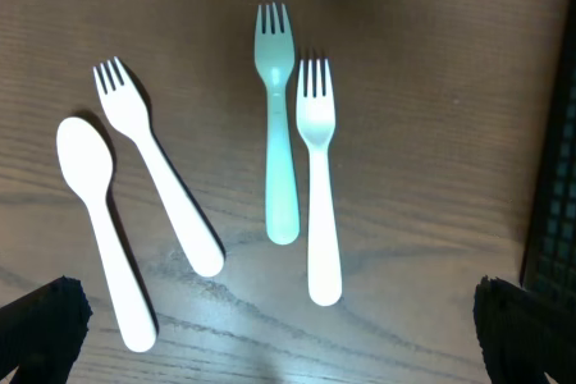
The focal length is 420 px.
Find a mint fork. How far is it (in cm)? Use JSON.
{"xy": [274, 33], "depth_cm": 27.3}
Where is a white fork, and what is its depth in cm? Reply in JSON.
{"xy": [316, 104], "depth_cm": 27.5}
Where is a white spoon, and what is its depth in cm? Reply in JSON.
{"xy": [86, 161], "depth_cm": 27.3}
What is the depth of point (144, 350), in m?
0.275
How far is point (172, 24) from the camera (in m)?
0.279
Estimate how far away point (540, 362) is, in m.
0.072
